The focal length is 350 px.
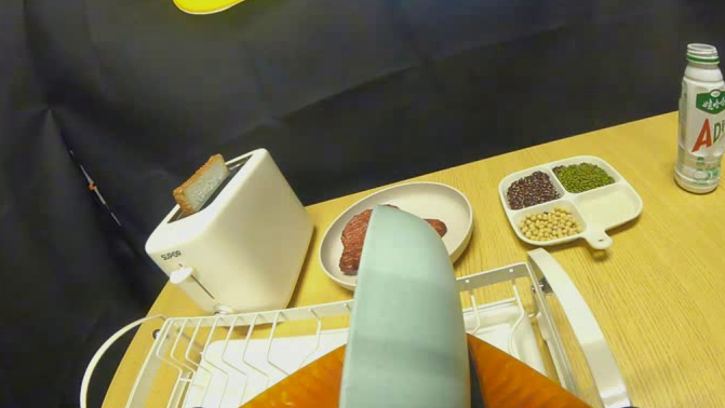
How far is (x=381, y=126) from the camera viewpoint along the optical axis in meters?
0.642

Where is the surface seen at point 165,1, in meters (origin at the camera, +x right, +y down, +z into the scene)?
(-0.433, -0.467, 0.527)

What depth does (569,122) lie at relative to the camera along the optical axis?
1.953ft

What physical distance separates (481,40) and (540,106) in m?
0.185

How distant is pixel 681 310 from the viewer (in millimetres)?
195

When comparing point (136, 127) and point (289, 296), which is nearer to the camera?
point (289, 296)

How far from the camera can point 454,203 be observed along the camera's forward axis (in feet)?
1.465

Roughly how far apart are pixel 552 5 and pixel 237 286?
715 millimetres

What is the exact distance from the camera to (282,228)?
43.8 centimetres

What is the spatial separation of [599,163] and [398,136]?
366mm

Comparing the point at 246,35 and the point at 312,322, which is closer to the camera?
the point at 312,322

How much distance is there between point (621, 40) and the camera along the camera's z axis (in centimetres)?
48.6

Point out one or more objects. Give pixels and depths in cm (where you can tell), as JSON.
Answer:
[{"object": "pale blue-green plate", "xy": [403, 371], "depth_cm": 8.2}, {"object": "wooden table", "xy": [692, 307], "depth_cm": 19.0}, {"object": "drink bottle", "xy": [701, 119], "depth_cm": 22.9}, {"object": "white wire dish rack", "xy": [211, 355]}, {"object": "white toaster", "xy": [232, 235], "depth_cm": 34.7}]

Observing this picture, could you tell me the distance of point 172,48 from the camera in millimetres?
580

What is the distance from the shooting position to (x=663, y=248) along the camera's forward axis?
0.834 feet

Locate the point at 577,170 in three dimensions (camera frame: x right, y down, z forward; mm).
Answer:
(278, -52, 398)

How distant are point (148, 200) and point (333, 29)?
62.0cm

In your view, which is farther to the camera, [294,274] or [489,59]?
[489,59]
